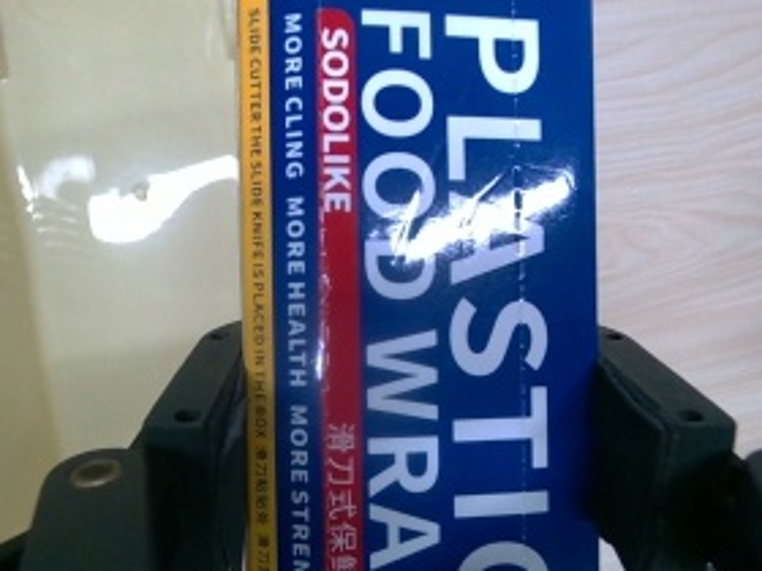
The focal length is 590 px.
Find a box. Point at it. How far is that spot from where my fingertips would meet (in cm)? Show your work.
Where the fingertips would meet: pixel (401, 365), depth: about 11.4 cm
Box: pixel (417, 164), depth: about 8.6 cm
Forward = object depth - fingertip depth = 8.6 - 11.4 = -2.8 cm
Right of the fingertips: about 0.0 cm
Down from the fingertips: about -3.1 cm
Distance = sqrt(forward^2 + right^2 + down^2) = sqrt((-2.8)^2 + 0.0^2 + (-3.1)^2) = 4.2 cm
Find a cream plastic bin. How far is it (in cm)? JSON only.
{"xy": [4, 131], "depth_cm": 32.7}
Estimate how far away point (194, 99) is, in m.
0.343
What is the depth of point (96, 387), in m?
0.349
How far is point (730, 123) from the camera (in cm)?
39.9
